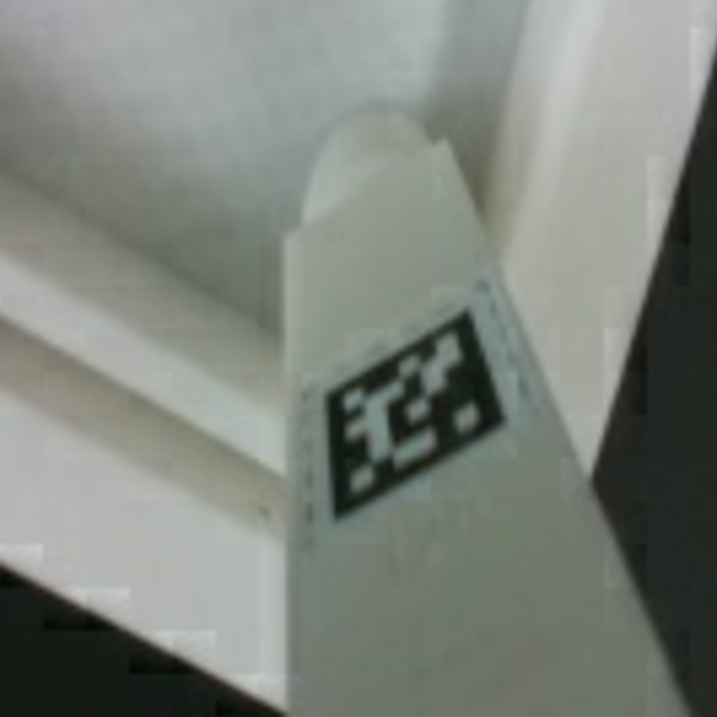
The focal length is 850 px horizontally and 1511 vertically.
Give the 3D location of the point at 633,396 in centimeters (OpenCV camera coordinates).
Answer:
(6.4, 0.5, 19.7)

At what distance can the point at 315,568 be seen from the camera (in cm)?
9.0

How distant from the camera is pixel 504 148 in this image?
17.5 cm

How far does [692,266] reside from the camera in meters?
0.19

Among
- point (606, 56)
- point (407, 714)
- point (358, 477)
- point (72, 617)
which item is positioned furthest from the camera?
point (72, 617)

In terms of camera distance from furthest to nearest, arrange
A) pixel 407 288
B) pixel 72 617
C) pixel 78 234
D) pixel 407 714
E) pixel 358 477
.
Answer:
pixel 72 617, pixel 78 234, pixel 407 288, pixel 358 477, pixel 407 714

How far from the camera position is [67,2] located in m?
0.17

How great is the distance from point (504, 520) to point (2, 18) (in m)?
0.13

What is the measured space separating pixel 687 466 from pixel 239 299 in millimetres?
107

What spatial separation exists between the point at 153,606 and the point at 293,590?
0.09 m

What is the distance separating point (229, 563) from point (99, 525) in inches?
1.01

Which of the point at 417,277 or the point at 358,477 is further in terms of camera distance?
the point at 417,277

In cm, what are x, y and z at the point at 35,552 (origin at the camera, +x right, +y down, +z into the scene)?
(-6.4, 2.2, 16.8)

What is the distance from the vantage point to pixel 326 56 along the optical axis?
0.18 m

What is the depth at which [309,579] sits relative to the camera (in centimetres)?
8.9

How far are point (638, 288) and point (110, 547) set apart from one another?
0.351ft

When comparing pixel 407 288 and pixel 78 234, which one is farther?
pixel 78 234

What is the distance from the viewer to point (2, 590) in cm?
19.7

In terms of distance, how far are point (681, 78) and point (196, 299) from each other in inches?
3.90

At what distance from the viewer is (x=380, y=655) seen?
0.08 metres

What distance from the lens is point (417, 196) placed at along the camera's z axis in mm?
140

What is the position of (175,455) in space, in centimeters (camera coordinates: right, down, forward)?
(-3.7, 1.1, 16.9)
